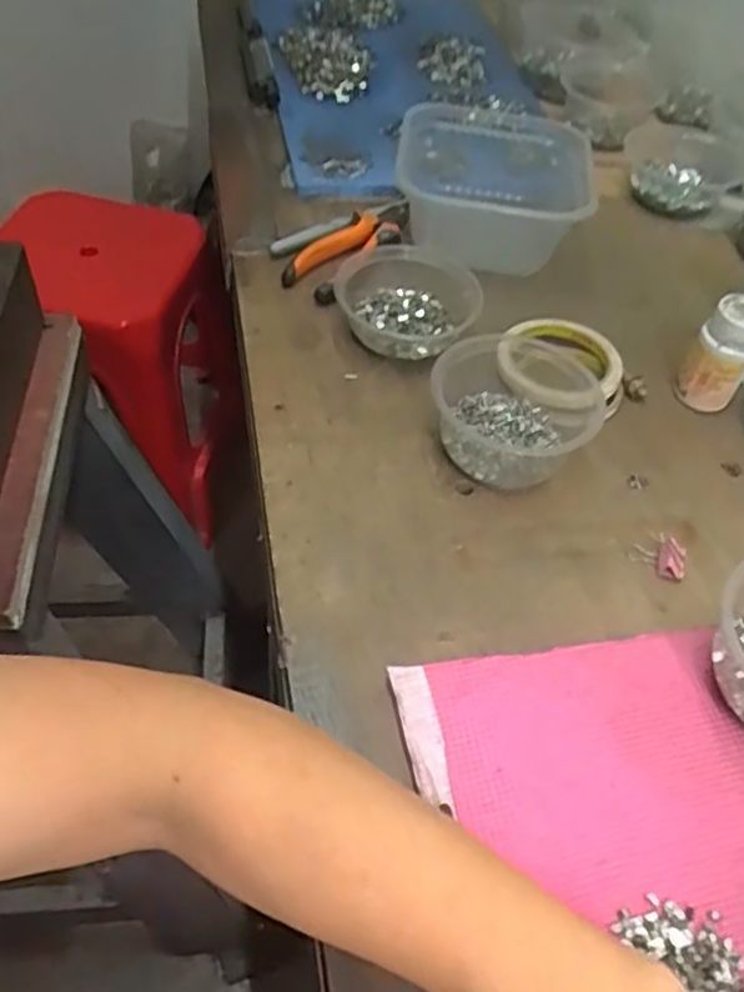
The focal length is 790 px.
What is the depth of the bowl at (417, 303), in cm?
64.5
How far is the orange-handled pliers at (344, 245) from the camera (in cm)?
71.1
